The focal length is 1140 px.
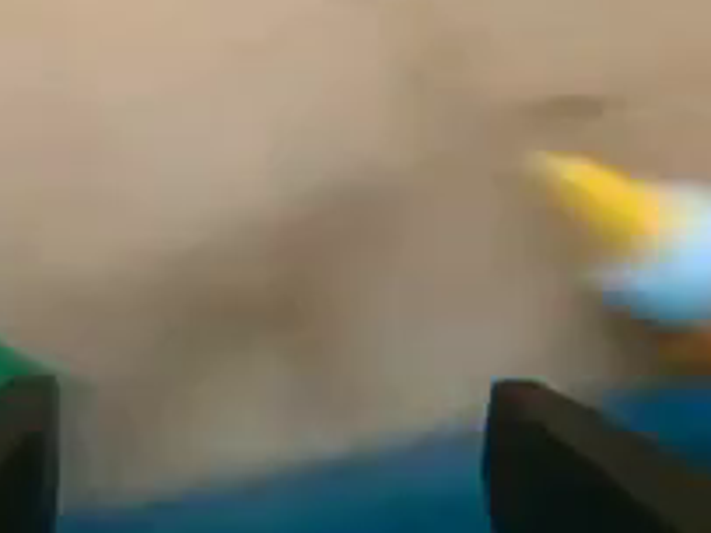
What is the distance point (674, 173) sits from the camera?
266 millimetres

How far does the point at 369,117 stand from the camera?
24.2 centimetres

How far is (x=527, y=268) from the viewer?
0.834 feet

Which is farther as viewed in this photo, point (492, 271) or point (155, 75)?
point (492, 271)

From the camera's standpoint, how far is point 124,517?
0.23 metres

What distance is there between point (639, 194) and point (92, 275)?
0.11m

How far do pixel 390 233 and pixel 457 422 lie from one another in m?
0.04

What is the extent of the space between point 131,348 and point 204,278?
2.1 centimetres

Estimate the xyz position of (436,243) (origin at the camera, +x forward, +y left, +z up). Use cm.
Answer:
(24.7, -1.6, 0.5)

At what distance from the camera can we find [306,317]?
0.24m

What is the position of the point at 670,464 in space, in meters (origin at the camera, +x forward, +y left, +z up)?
(0.092, -0.023, -0.015)

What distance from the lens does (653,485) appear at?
0.283 feet

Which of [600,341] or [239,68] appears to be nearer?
[239,68]

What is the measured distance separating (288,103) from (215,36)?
0.02 metres

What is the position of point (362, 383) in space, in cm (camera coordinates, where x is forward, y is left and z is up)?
(24.2, 0.0, -2.4)

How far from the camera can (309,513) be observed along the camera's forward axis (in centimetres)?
23.7

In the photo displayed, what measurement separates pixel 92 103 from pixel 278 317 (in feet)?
0.19

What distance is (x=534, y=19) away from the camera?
255 mm

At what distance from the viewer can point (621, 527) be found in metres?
0.08

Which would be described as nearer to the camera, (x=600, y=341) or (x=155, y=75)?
(x=155, y=75)

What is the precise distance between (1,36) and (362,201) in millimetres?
82
